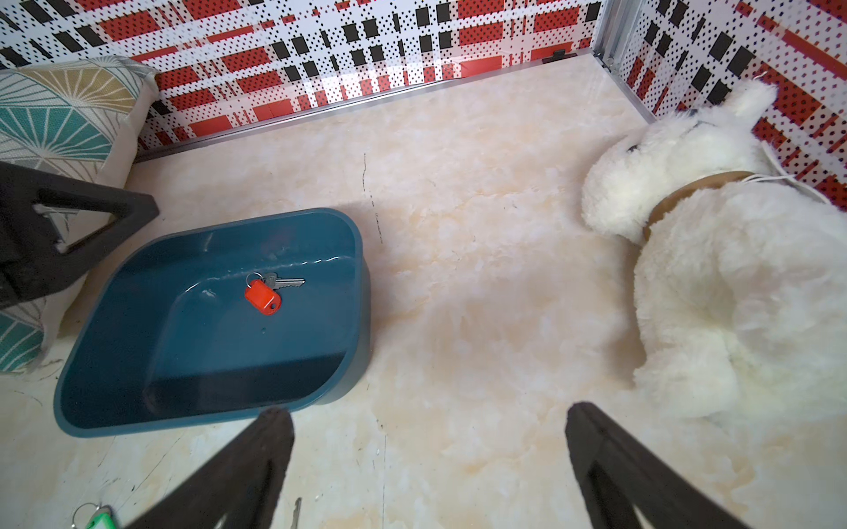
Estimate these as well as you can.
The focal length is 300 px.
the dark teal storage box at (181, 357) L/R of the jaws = left
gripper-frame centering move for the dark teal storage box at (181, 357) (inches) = left: 9.9, down: 5.1
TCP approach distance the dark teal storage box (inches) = 6.5
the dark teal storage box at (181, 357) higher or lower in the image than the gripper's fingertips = higher
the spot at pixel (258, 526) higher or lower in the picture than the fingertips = lower
